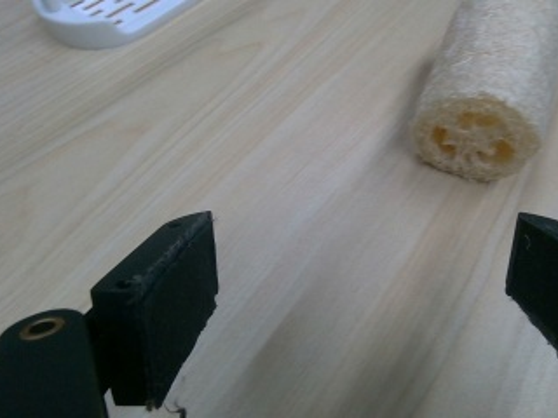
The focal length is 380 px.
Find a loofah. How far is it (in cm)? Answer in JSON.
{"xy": [483, 96], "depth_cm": 12.4}
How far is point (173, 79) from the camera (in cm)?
19.5
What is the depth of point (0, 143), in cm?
17.2
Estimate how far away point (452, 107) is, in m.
0.13
